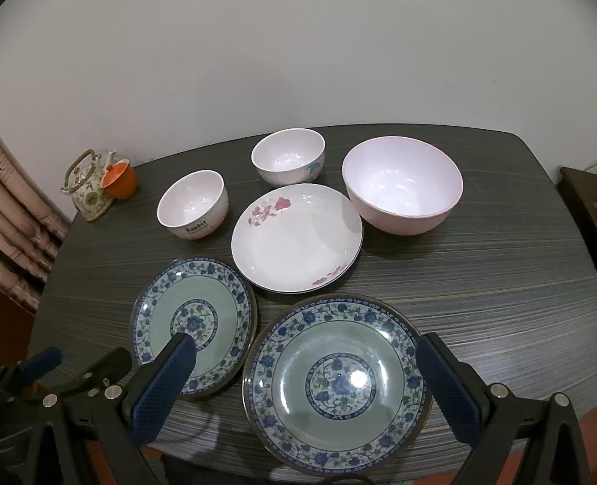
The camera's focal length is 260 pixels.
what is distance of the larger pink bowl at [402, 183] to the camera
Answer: 13.8 inches
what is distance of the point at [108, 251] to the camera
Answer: 17.1 inches
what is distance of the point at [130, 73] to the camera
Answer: 15.8 inches
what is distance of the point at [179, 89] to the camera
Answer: 17.8 inches
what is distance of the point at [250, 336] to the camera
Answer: 10.7 inches
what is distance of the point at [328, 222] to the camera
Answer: 14.0 inches
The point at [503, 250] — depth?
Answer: 11.5 inches
